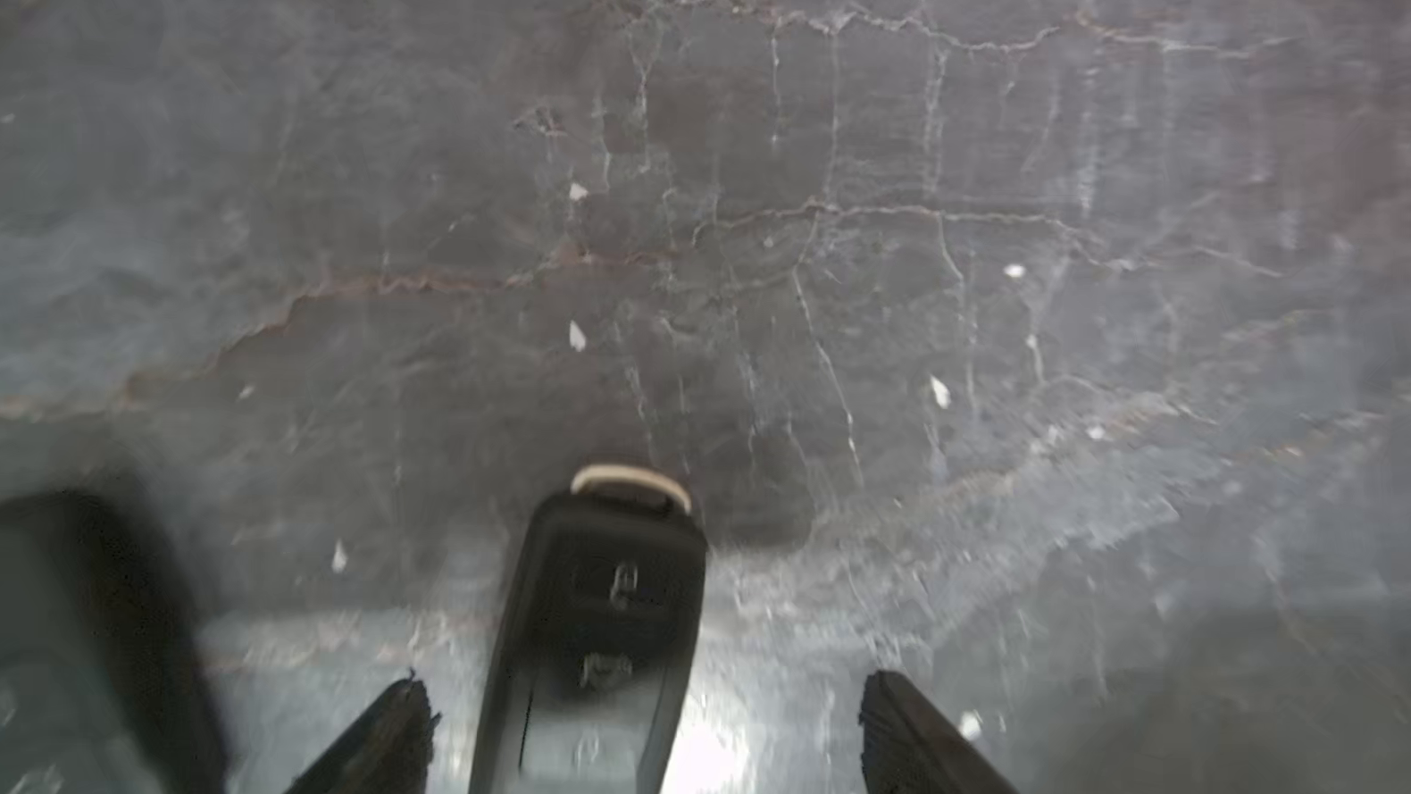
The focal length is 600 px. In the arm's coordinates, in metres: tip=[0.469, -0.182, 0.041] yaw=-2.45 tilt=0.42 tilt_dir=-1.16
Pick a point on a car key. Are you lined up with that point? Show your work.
Car key: at (589, 681)
Where the gripper would land: (642, 694)
Gap right in the picture ≈ -0.009 m
Gap up in the picture ≈ 0.003 m
Picture right, in the arm's axes = (cos(yaw), sin(yaw)) = (cos(-2.45), sin(-2.45)) = (-0.770, -0.638)
Picture up, in the arm's axes = (-sin(yaw), cos(yaw)) = (0.638, -0.770)
Move = gap right * picture right + gap up * picture up = -0.009 * (-0.770, -0.638) + 0.003 * (0.638, -0.770) = (0.009, 0.003) m
Goal = tip + move = (0.469, -0.182) + (0.009, 0.003) = (0.478, -0.179) m
Distance to move = sqrt(0.009^2 + 0.003^2) = 0.009 m
Lined up (within 0.02 m)? 0.009 < 0.02, so yes
